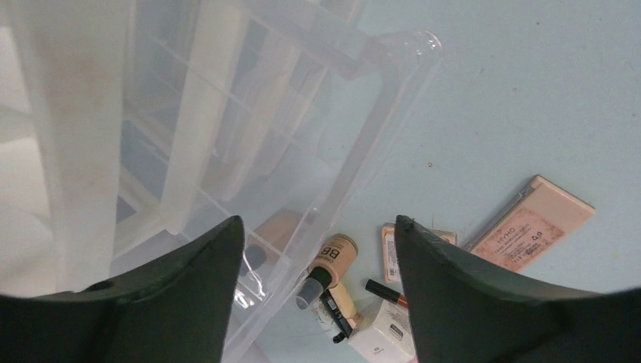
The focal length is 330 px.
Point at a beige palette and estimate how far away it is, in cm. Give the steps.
Pixel: (532, 222)
Edge pixels: (506, 205), (549, 247)
Size in the image = √((549 − 506)² + (247 − 205)²) = 60 px
Real size ≈ 4.5 cm
Distance from the camera = focal length × real size ÷ size in the image = 330 × 4.5 ÷ 60 = 24.8 cm
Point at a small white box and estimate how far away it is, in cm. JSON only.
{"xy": [385, 336], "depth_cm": 33.9}
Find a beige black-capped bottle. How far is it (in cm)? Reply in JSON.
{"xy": [333, 261], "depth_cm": 33.5}
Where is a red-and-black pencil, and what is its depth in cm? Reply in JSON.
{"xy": [385, 290], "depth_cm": 36.5}
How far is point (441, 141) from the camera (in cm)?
27.3
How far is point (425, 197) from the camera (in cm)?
30.1
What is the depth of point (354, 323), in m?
0.41
